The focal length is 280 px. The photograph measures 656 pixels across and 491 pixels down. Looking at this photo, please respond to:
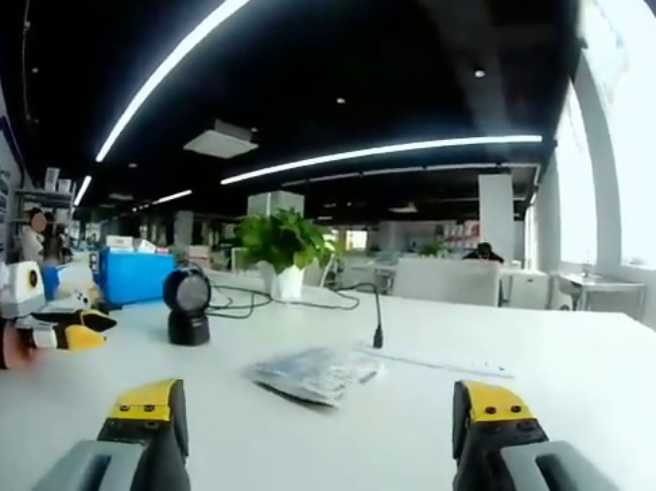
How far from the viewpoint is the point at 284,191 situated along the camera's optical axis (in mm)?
5634

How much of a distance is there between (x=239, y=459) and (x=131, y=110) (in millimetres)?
3930

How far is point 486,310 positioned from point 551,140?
3970 mm

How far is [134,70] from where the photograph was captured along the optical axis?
2.165 meters

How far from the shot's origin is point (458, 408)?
0.088 metres

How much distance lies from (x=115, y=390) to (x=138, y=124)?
455.0cm

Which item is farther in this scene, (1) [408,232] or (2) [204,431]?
(1) [408,232]

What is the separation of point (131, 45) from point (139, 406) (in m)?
3.261

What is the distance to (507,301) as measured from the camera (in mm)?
2559

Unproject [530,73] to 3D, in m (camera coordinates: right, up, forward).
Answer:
(2.069, 1.786, 1.977)

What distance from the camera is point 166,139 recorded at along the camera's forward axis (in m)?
3.931

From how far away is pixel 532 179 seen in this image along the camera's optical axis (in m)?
4.396

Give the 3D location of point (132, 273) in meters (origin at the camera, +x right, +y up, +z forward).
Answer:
(-0.535, -0.076, 0.648)

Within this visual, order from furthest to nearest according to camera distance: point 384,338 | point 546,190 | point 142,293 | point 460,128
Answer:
point 546,190, point 460,128, point 142,293, point 384,338

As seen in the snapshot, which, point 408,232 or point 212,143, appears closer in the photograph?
point 212,143

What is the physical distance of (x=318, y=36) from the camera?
6.889 ft

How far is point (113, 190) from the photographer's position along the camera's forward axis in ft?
16.767

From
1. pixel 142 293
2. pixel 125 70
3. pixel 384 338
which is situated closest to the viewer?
pixel 384 338

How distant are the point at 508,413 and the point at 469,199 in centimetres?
581.1

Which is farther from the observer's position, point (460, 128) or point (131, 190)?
point (131, 190)

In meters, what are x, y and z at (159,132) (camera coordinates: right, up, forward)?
(-2.655, 1.789, 3.680)

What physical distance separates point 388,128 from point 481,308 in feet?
11.228

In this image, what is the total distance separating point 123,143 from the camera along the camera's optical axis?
3.809m
